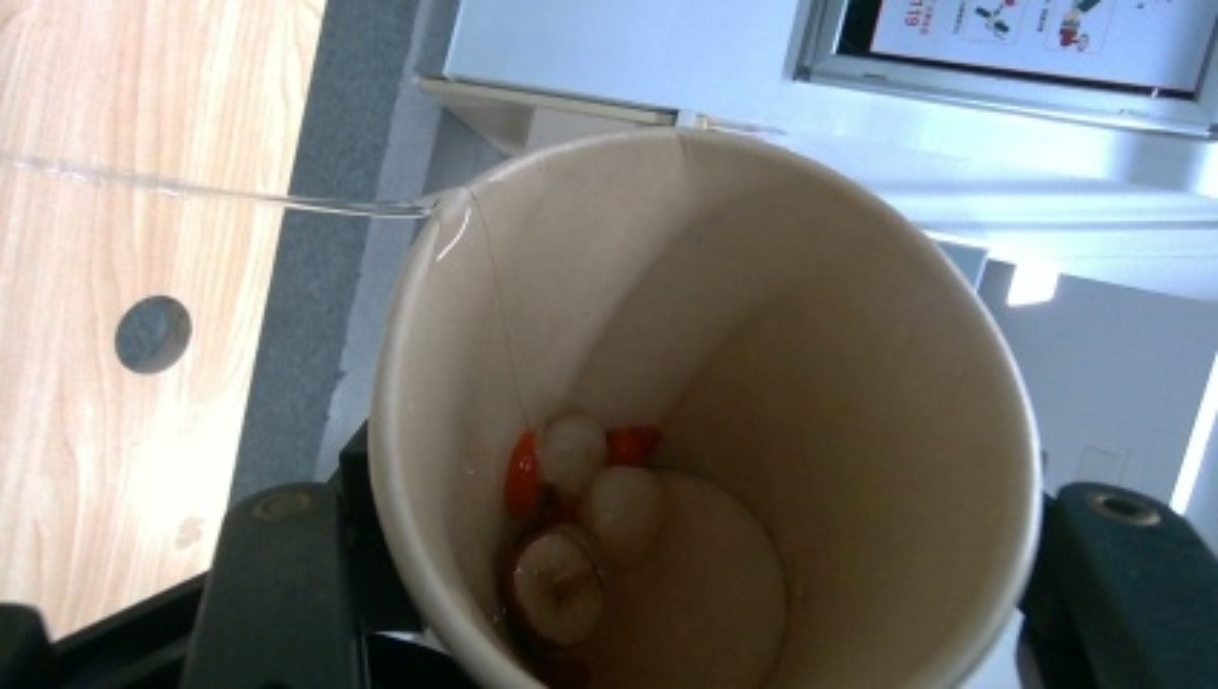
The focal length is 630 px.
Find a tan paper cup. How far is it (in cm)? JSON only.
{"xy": [662, 279], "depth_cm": 12.1}
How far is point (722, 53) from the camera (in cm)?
140.5
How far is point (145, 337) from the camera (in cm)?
37.6
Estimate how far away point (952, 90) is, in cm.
130.0
